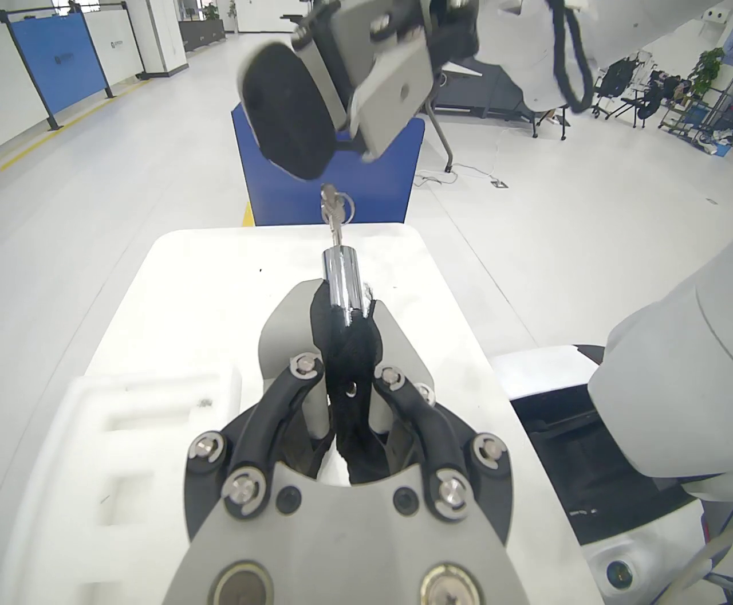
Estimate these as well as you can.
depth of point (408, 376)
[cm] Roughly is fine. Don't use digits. nine centimetres
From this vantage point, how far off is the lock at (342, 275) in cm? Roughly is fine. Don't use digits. thirteen centimetres
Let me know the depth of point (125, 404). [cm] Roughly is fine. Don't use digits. thirty-two centimetres
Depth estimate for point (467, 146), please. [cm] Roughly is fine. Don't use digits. two hundred ninety-eight centimetres
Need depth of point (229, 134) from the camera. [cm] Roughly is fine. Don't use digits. two hundred seventy-one centimetres
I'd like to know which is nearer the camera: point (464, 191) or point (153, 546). point (153, 546)
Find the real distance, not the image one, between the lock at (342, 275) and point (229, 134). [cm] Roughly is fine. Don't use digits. three hundred thirty-five centimetres
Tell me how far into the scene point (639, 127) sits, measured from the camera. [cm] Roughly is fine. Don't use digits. four hundred thirty-six centimetres
